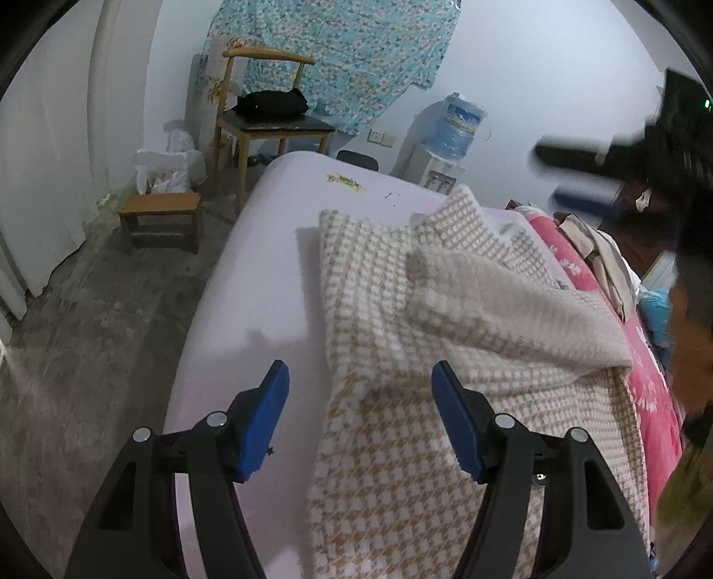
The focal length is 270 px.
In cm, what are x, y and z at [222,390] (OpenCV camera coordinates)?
(-9.0, 6.1, 16.3)

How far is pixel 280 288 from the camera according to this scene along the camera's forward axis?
23.5cm

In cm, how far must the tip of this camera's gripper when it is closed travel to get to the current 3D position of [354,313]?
7.8

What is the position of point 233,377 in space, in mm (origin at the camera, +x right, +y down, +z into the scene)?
(-85, 53, 171)

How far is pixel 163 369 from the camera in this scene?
0.575 metres

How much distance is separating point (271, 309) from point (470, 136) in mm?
1684

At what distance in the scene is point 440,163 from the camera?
4.780 ft

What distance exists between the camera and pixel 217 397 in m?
0.158

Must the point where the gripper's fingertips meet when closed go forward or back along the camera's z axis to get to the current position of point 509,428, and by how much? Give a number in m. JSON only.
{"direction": "back", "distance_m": 0.062}

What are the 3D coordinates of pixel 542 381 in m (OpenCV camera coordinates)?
(0.187, 0.082, 0.221)

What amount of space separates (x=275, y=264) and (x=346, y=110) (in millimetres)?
1591

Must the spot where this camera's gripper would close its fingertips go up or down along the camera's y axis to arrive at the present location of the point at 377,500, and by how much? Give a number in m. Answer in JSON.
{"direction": "down", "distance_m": 0.089}

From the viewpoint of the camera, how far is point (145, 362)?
22.18 inches

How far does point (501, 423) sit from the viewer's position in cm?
7.1

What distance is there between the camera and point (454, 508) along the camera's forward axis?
141mm

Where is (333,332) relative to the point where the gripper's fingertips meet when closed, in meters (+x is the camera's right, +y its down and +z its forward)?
(-0.017, -0.011, 0.067)

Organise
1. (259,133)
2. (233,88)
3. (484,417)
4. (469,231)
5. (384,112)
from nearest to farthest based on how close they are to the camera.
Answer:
(484,417) → (469,231) → (259,133) → (233,88) → (384,112)

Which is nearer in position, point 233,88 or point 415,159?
point 233,88

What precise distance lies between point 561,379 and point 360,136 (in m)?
1.714

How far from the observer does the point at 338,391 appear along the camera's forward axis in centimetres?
16.3

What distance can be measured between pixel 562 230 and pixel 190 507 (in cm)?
84.6

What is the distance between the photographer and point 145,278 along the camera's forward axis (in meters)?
0.724

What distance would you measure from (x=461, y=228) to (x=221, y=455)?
1.226ft

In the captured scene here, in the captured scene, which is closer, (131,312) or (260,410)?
(260,410)

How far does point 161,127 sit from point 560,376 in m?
1.676

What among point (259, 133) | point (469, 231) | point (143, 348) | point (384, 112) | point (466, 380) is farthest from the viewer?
point (384, 112)

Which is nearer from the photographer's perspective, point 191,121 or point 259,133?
point 259,133
